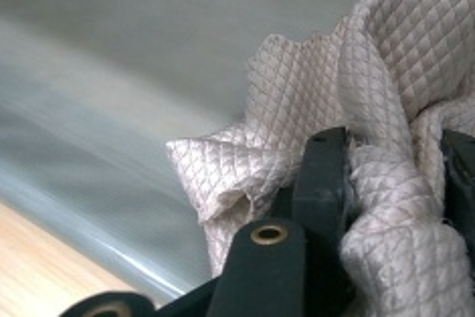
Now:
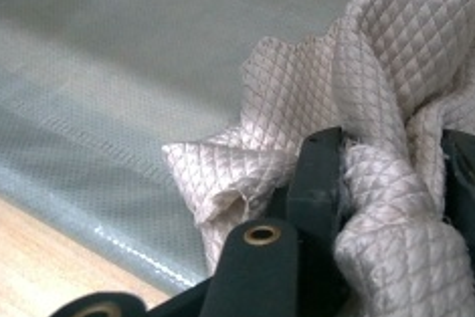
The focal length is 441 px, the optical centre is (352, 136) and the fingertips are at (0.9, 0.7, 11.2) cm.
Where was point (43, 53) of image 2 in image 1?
[68, 61]
